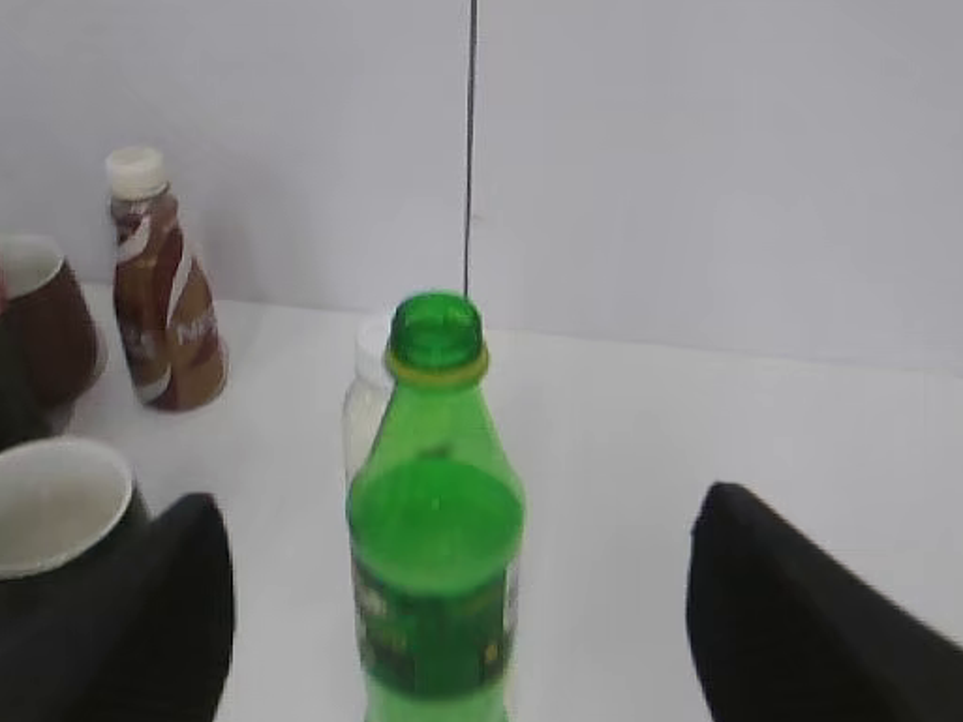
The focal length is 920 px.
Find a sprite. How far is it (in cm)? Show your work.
Pixel: (430, 595)
Edge pixels: (351, 561), (520, 549)
Size in the image = √((520 − 351)² + (561 − 549)²) = 169 px
Real size ≈ 5.4 cm
Depth = focal length × real size / size in the image = 920 × 5.4 / 169 = 29.4 cm
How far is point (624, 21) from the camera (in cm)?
50.2
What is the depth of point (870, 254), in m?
0.567
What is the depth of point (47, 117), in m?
0.596
